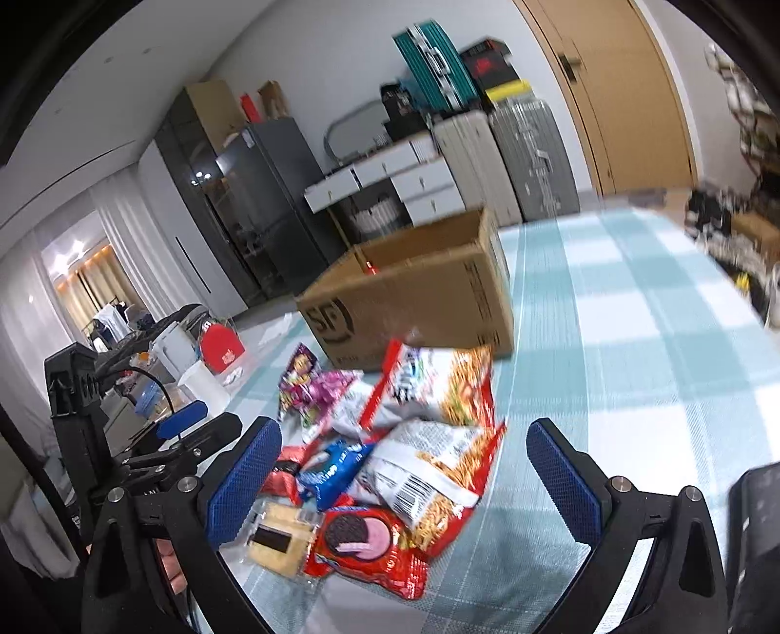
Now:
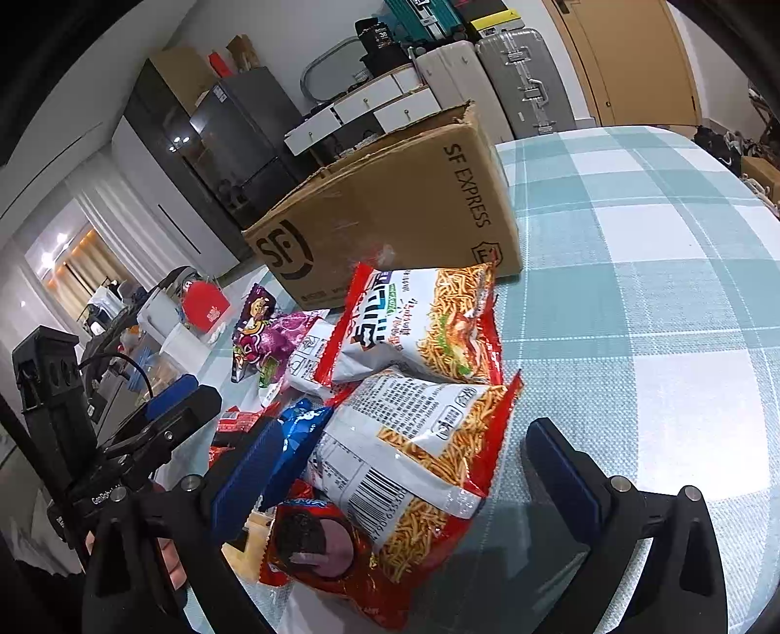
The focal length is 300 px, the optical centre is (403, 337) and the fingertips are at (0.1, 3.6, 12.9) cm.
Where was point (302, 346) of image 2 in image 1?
[343, 398]
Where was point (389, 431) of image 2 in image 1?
[422, 452]
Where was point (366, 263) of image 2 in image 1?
[397, 339]
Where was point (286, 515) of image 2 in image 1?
[335, 518]
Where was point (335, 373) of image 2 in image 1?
[375, 420]
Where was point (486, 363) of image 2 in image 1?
[483, 416]
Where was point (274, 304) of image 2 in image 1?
[315, 362]
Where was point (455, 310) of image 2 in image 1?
[464, 381]
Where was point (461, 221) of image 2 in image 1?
[471, 315]
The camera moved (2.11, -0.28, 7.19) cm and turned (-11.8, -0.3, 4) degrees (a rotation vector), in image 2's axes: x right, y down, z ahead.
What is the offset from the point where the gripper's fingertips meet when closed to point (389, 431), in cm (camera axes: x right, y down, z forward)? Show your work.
Match in image 1: (422, 452)
Lens distortion: too large to triangulate
Depth by eye ~ 10.1 cm
Right of the camera = (x - centre x) * depth / focal length = (389 - 403) * 10.1 / 300 = -0.5 cm
Down from the camera = (y - centre y) * depth / focal length = (431 - 337) * 10.1 / 300 = 3.2 cm
From the fingertips = (right, down, depth) - fingertips = (-0.5, 3.2, 10.1) - (0.1, 3.6, 12.9) = (-0.6, -0.4, -2.8) cm
Is that point where the fingertips would close? maybe
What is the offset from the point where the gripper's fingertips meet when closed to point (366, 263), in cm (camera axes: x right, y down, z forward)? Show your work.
Match in image 1: (397, 339)
Lens distortion: small
With the camera's turn undone = (397, 339) rotated by (11.8, 0.3, -4) degrees = (396, 277)
Shift in x = 396 - 366 = 30 px
Pixels from centre = 396 - 403 = -7 px
Depth = (focal length * move right - pixels from centre * move ahead) / shift = (300 * 2.11 - (-7) * 7.19) / 30 = (633 - (-50.33)) / 30 = 683.33 / 30 = 22.8 cm
Right of the camera ~ -2.9 cm
Down from the camera ~ -5.8 cm
From the fingertips = (right, down, depth) - fingertips = (-2.9, -5.8, 22.8) - (0.1, 3.6, 12.9) = (-3.0, -9.4, 9.9) cm
Is that point where the fingertips would close? no
